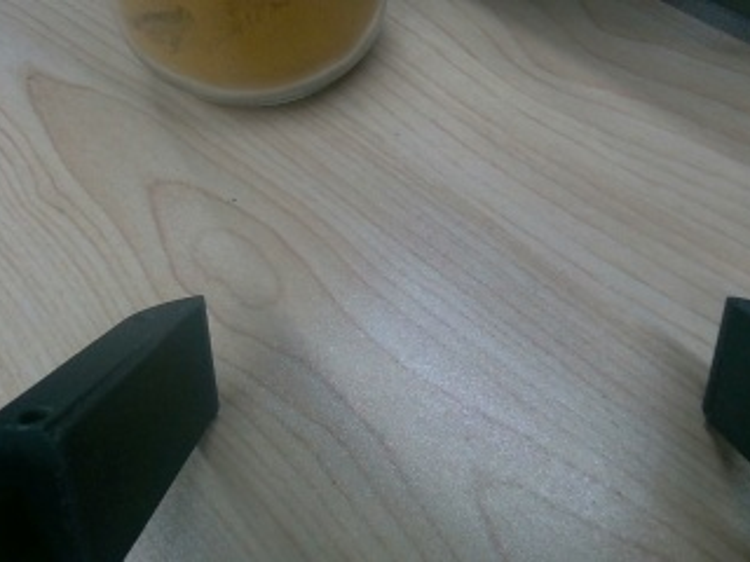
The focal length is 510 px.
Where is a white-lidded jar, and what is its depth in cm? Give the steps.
Location: (247, 52)
Endpoints: (137, 52), (364, 52)
Apparent size = 364 - 137 = 227 px
Actual size: about 4.8 cm
Distance = focal length * actual size / apparent size = 510 * 4.8 / 227 = 10.8 cm
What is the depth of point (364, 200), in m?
0.107
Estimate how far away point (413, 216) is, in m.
0.104
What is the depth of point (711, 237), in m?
0.101
